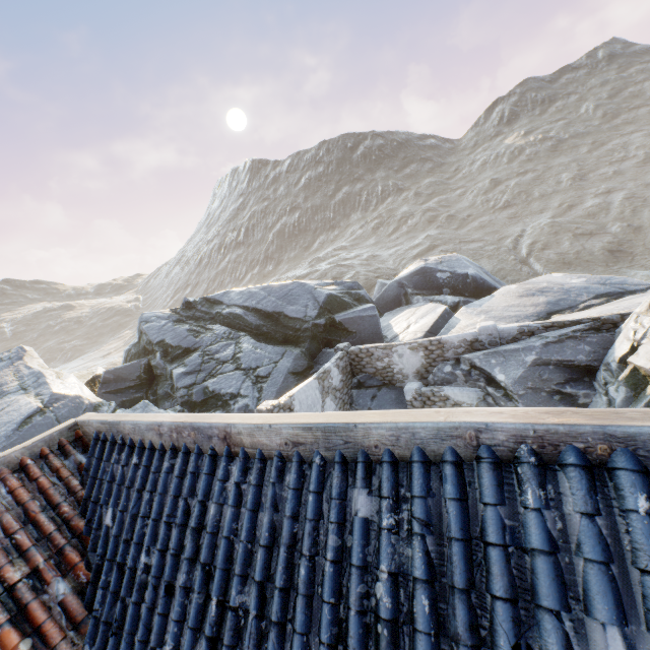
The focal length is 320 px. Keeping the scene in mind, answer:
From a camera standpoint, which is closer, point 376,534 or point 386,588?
point 386,588

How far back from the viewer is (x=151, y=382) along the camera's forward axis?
18.9 metres

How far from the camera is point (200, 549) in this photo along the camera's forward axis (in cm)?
255

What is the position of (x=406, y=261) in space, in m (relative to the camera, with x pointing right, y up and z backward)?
(11.07, 8.59, -44.00)

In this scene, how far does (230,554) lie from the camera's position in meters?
2.38

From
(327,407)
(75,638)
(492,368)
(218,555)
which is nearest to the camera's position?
(218,555)

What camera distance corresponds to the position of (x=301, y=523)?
2191mm

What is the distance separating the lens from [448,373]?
44.6 ft

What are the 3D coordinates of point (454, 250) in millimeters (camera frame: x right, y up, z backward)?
(17133, 9877, -43000)

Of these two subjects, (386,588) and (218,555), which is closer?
(386,588)

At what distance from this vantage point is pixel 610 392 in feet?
32.4

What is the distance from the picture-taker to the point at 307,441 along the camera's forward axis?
233 cm

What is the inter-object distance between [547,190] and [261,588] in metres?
63.6

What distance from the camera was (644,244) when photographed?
3145 cm

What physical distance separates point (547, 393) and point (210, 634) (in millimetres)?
12413

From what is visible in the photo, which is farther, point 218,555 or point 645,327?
point 645,327

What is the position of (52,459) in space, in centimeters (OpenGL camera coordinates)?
(-315, -155, -375)

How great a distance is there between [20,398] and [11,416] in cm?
137

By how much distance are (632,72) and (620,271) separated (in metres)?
84.0

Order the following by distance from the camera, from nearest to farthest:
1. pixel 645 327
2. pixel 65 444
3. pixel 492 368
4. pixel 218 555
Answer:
pixel 218 555 → pixel 65 444 → pixel 645 327 → pixel 492 368

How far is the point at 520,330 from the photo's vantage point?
41.0ft

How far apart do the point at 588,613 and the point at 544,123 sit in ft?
329

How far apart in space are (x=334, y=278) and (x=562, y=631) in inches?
1652
